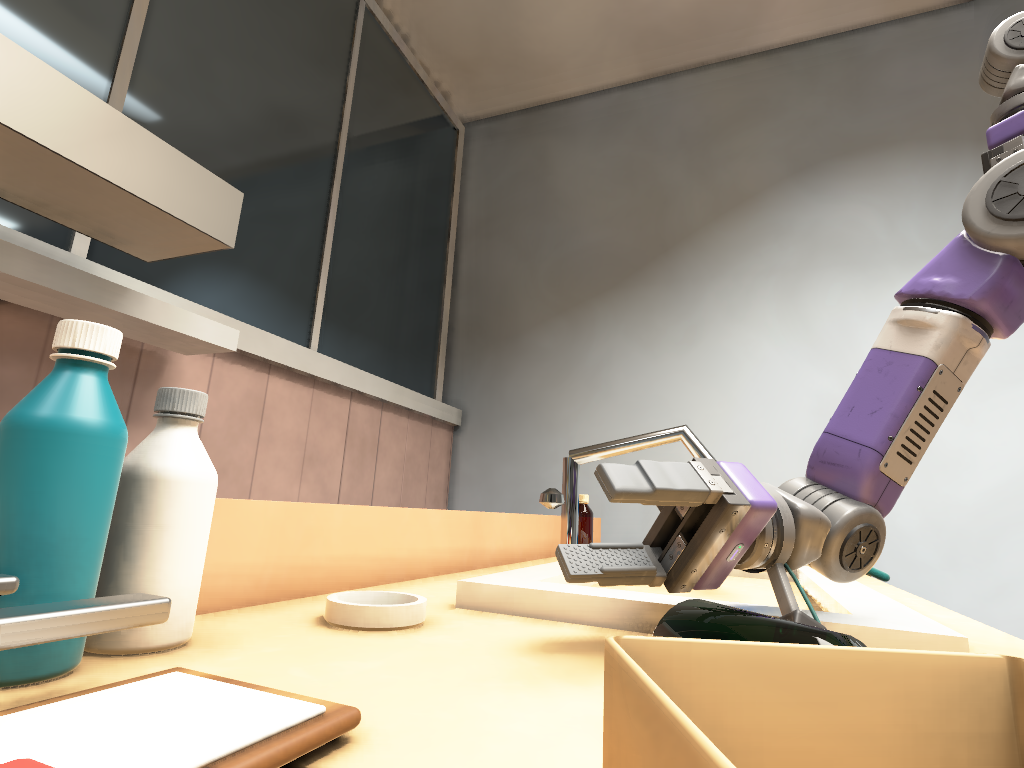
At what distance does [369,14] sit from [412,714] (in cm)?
210.5

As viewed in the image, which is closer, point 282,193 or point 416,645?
point 416,645

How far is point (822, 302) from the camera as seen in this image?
1726 millimetres

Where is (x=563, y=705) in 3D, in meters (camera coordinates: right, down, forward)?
(0.026, 0.160, 0.277)

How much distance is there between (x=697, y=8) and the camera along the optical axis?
1.84 meters

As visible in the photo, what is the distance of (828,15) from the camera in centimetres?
184.0

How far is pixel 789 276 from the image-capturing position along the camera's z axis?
70.13 inches

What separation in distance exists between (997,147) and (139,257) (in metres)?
1.15

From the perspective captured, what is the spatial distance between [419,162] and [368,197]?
1.282 feet

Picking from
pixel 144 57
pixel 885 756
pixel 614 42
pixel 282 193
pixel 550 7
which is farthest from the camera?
pixel 614 42

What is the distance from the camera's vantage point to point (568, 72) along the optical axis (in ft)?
7.01

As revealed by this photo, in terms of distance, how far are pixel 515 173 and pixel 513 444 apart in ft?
3.67

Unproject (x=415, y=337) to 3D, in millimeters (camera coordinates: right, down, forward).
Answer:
(-347, -167, 1996)

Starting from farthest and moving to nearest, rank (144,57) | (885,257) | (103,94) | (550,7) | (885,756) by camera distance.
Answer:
(550,7), (885,257), (144,57), (103,94), (885,756)

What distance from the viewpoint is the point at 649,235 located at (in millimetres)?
1997

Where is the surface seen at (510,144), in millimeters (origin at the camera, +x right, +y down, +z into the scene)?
(-6, -1003, 2328)

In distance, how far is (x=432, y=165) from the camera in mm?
2153

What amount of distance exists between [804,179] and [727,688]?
203.4 cm

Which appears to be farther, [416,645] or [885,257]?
[885,257]

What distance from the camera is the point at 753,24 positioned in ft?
6.20

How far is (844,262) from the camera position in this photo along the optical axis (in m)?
1.73

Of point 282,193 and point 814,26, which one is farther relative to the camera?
point 814,26

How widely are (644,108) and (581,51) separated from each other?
1.029 feet
